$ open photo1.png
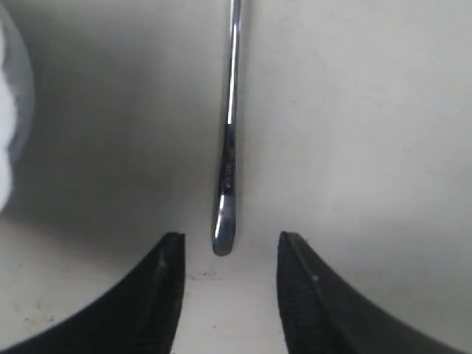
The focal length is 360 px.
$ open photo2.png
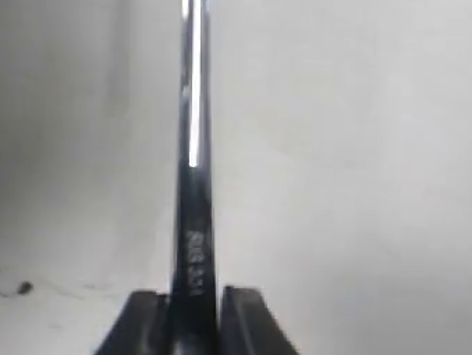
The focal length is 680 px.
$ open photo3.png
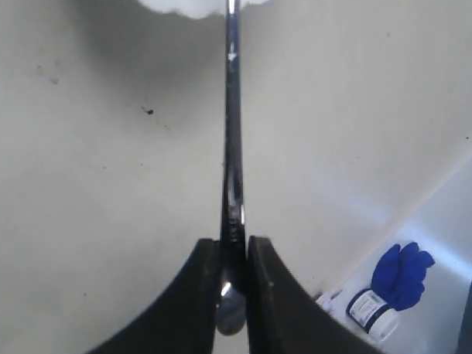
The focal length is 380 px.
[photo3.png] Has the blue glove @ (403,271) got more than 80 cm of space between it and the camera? no
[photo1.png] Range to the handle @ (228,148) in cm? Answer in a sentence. I'd estimate 15.9 cm.
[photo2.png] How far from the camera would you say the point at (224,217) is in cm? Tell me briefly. About 17.0 cm.
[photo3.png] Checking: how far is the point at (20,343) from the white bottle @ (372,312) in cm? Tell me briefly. approx 48.8 cm
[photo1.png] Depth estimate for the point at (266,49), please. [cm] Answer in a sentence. The camera is 15.6 cm from the point at (266,49).
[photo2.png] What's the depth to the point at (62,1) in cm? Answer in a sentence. It's roughly 14.3 cm from the lens.
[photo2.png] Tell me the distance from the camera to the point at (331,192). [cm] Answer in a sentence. The depth is 17.7 cm.
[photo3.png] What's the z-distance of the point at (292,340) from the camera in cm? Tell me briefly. Depth: 6.8 cm.
